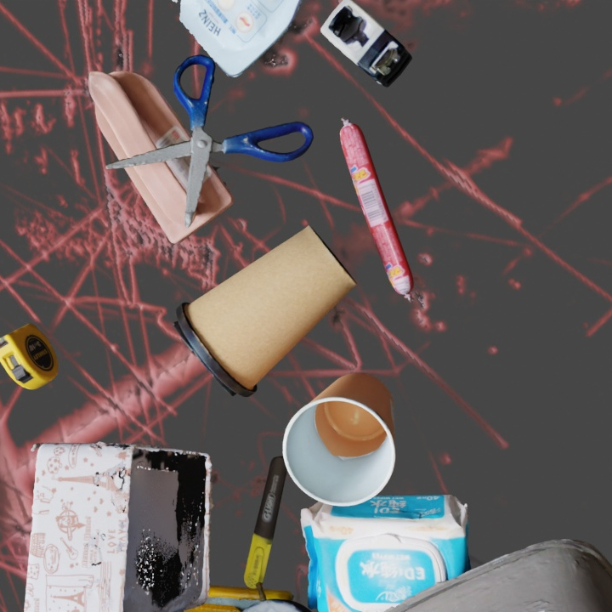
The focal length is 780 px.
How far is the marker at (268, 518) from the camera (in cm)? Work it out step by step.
Opposite edges: (278, 456), (253, 589)
Physical size across the view ≈ 11.8 cm
Size in the image = √((278 - 253)² + (589 - 456)²) = 135 px
Distance = focal length · physical size / size in the image = 780 · 11.8 / 135 = 68.2 cm
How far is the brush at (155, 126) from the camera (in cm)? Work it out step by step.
Opposite edges: (96, 71), (198, 229)
Physical size across the view ≈ 15.1 cm
Size in the image = √((198 - 96)² + (229 - 71)²) = 188 px
Distance = focal length · physical size / size in the image = 780 · 15.1 / 188 = 62.6 cm
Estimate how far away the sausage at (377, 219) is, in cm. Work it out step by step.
Opposite edges: (344, 119), (406, 298)
Physical size across the view ≈ 14.9 cm
Size in the image = √((406 - 344)² + (298 - 119)²) = 189 px
Distance = focal length · physical size / size in the image = 780 · 14.9 / 189 = 61.5 cm
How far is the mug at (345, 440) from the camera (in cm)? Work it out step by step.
Opposite edges: (349, 373), (349, 506)
Physical size across the view ≈ 10.1 cm
Size in the image = 506 - 373 = 133 px
Distance = focal length · physical size / size in the image = 780 · 10.1 / 133 = 59.2 cm
